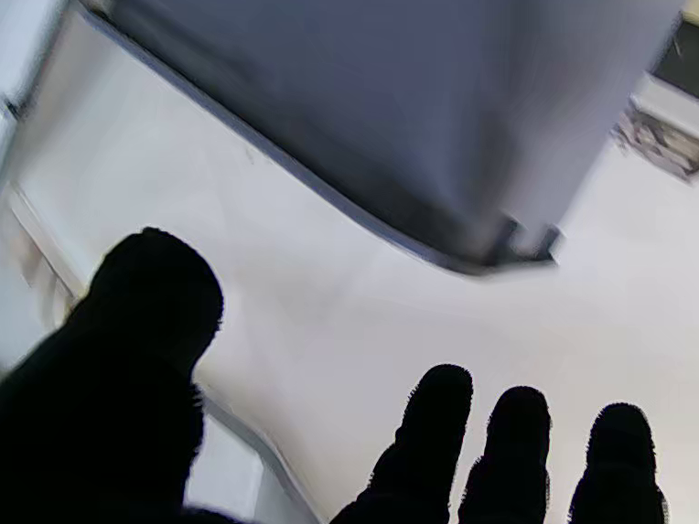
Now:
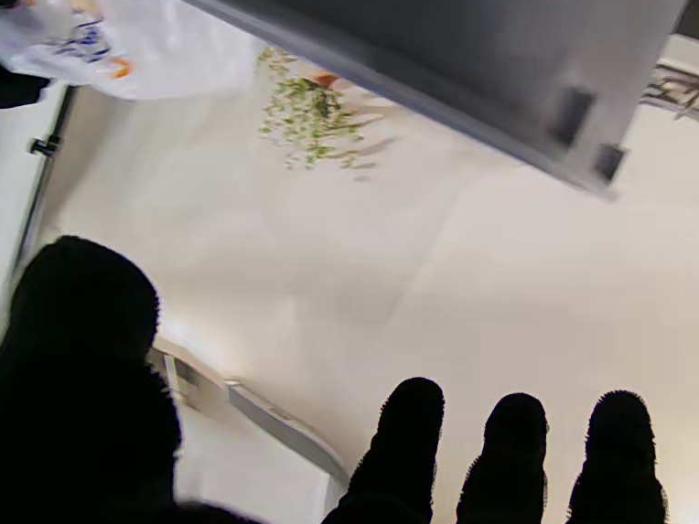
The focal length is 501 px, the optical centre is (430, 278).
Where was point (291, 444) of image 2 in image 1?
[225, 426]
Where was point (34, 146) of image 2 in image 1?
[5, 104]
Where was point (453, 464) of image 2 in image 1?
hidden
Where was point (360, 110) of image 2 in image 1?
hidden
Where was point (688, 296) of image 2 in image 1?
[612, 324]
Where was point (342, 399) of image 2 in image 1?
[279, 387]
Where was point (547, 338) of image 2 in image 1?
[477, 350]
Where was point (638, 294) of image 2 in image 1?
[566, 316]
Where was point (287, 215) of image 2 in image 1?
[243, 203]
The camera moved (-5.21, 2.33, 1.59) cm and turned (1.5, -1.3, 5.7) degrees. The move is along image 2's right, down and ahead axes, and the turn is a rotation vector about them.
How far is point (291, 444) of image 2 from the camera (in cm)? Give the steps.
In image 1: (225, 426)
Lens distortion: small
Without the rotation = (225, 426) rotated by (-1.5, 1.3, -5.7) degrees = (253, 458)
Parallax in x = 253 - 291 = -38 px
Pixels from centre = 253 - 430 = -177 px
Depth = (focal length · move right - pixels from centre · move ahead) / parallax = (501 · (-5.21) - (-177) · 1.59) / (-38) = (-2610.21 - (-281.43)) / (-38) = -2328.78 / (-38) = 61.3 cm
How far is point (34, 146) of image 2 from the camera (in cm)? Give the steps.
In image 1: (5, 104)
Lens distortion: too large to triangulate
Estimated depth ≈ 78.8 cm
